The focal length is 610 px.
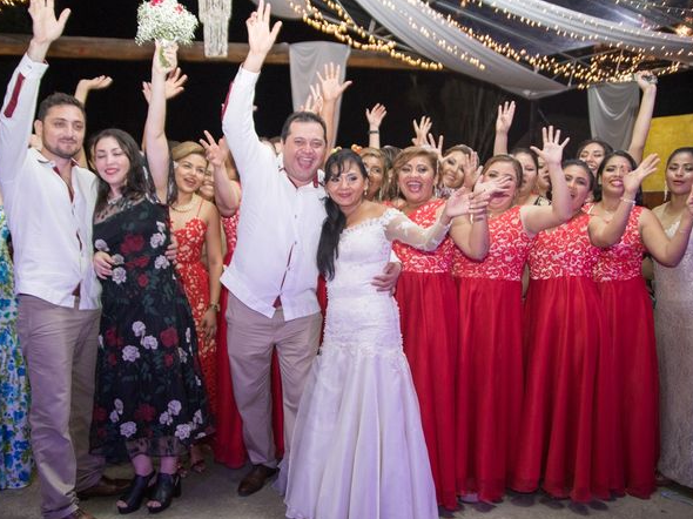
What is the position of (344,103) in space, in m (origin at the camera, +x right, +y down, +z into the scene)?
(-0.03, -2.39, 9.42)

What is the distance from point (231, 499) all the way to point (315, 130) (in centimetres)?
187

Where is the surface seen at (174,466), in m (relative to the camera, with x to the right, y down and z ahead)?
(-0.84, 1.01, 2.98)

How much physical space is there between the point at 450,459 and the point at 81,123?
7.53ft

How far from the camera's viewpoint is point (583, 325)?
304cm

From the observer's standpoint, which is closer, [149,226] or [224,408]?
[149,226]

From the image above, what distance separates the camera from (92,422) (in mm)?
2834

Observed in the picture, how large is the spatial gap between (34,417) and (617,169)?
306 cm

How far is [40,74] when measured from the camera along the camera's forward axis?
2449 millimetres

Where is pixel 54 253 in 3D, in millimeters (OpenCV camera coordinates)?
(-1242, -27, 2602)

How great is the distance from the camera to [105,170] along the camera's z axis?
2728 millimetres

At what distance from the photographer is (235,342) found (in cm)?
298

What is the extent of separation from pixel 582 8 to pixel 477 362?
167 inches

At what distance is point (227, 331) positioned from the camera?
3.17m

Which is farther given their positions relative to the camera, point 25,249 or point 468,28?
point 468,28

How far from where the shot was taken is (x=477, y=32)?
6.72m

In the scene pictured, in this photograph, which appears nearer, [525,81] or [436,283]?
[436,283]

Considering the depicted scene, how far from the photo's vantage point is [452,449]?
2956 mm

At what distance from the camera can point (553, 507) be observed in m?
3.01

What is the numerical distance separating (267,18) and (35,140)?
1.84 meters

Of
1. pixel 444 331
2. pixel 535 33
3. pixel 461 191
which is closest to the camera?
pixel 461 191

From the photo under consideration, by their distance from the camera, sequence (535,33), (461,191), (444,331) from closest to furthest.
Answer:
(461,191) < (444,331) < (535,33)

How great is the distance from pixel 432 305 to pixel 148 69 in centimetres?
706
